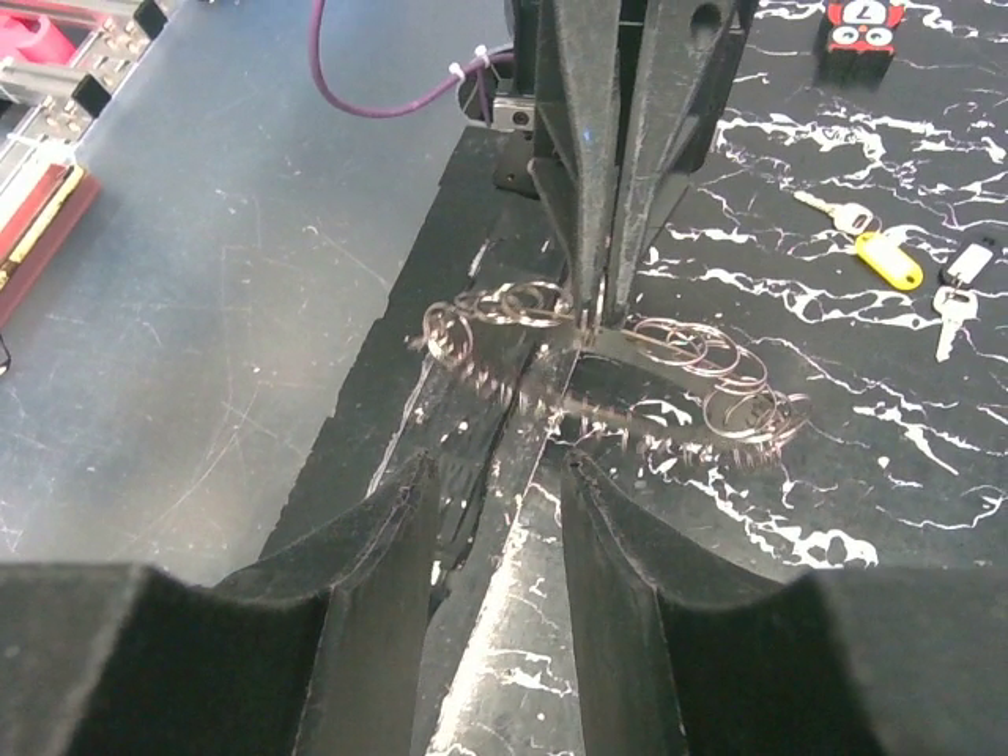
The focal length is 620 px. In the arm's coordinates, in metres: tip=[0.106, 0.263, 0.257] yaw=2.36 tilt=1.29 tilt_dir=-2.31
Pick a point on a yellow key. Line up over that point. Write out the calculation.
Yellow key: pixel (887, 259)
Where the gripper would land: (560, 581)
Gap right in the image ~ 0.226 m
Gap up in the image ~ 0.200 m
Image right, in the arm's axes = (cos(yaw), sin(yaw)) = (cos(2.36), sin(2.36)) = (-0.710, 0.704)
Image up, in the arm's axes = (-sin(yaw), cos(yaw)) = (-0.704, -0.710)
Move = gap right * image right + gap up * image up = 0.226 * (-0.710, 0.704) + 0.200 * (-0.704, -0.710) = (-0.301, 0.017) m
Goal = tip + move = (0.106, 0.263) + (-0.301, 0.017) = (-0.195, 0.280) m
Distance to move = sqrt((-0.301)**2 + 0.017**2) = 0.301 m
Lined up before the move (within 0.02 m)? 0.301 >= 0.02, so no
